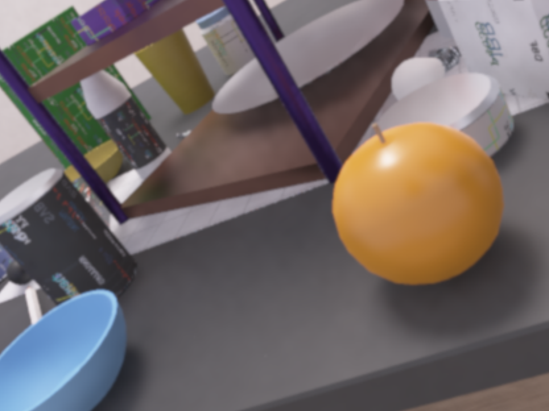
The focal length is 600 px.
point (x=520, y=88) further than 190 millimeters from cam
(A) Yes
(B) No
A
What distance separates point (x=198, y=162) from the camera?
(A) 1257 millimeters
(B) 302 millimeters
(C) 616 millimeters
C
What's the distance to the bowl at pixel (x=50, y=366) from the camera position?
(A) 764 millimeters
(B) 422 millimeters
B
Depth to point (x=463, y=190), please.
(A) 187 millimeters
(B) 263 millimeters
B
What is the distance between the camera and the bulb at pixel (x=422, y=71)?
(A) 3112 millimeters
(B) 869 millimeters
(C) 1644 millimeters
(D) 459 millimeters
D
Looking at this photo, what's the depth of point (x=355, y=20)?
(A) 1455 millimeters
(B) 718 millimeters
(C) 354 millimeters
B
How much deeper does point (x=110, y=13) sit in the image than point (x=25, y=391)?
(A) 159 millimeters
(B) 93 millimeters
A
